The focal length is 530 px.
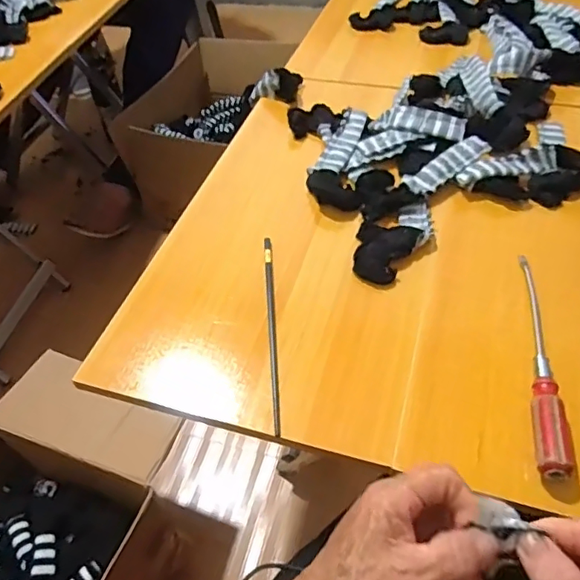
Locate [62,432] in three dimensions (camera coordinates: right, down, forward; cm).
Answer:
(-32.4, 20.3, 75.9)

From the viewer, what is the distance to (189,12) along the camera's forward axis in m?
1.583

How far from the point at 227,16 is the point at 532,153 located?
6.289 feet

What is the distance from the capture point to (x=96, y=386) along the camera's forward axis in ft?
1.594

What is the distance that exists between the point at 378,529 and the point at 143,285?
36.8cm

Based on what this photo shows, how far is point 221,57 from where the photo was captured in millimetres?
1552

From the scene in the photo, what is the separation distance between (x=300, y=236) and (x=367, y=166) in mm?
143

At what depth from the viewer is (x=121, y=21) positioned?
1472 mm

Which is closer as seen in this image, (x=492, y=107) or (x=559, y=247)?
(x=559, y=247)

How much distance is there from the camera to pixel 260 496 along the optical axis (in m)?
0.912

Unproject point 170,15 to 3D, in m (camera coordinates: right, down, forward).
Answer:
(-0.349, -0.800, 1.553)

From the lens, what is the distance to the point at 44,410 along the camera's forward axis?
30.65 inches

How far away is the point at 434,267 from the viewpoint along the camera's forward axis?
0.563 meters

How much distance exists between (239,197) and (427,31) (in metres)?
0.526

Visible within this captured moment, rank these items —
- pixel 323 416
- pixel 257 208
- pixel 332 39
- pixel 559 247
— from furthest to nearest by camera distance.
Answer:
pixel 332 39 > pixel 257 208 > pixel 559 247 > pixel 323 416

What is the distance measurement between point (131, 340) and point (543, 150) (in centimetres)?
52.6

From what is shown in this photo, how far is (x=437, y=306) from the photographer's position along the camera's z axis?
1.732ft

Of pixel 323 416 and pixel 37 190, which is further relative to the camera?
pixel 37 190

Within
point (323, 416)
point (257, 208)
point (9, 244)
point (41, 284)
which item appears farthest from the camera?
point (9, 244)

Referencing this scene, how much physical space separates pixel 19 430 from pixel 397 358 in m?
0.571

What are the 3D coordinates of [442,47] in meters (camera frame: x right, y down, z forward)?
(0.258, -0.411, 0.902)

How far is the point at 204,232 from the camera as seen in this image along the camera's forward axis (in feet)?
2.015
